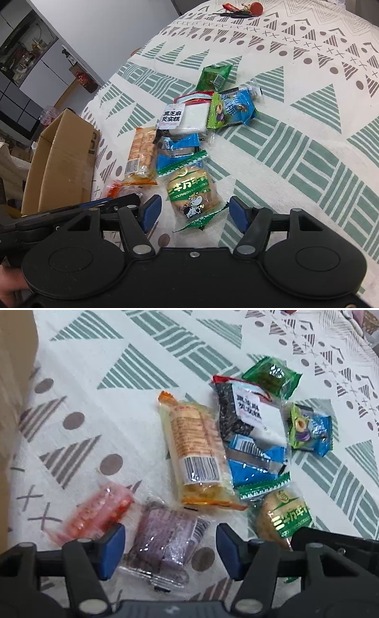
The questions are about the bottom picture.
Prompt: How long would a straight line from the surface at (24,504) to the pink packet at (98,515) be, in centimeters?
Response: 5.3 centimeters

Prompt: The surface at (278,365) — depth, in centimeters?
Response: 27.5 centimeters

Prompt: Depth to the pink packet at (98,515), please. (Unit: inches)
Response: 6.2 inches

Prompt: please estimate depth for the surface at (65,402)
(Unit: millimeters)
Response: 193 millimeters

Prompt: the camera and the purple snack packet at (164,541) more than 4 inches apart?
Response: yes

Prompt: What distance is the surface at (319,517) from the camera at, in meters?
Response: 0.223 meters

